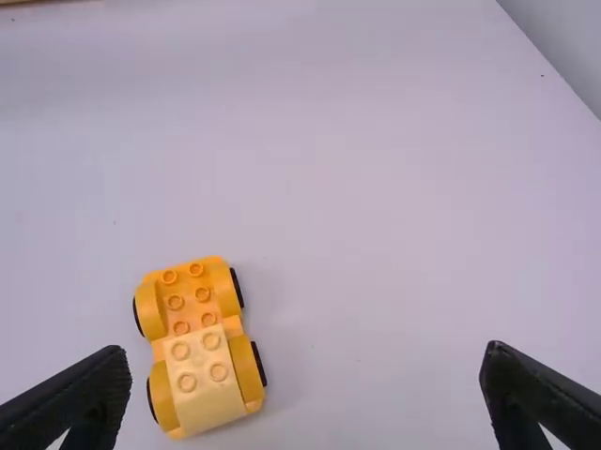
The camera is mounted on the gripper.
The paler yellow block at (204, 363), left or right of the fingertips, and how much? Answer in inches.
2.0 in left to line up with the paler yellow block at (204, 363).
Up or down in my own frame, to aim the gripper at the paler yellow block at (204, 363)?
For pointing at the paler yellow block at (204, 363), the required vertical shift in the gripper frame is down.
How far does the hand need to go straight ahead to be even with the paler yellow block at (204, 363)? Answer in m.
Roughly 0.067 m ahead of the tips.
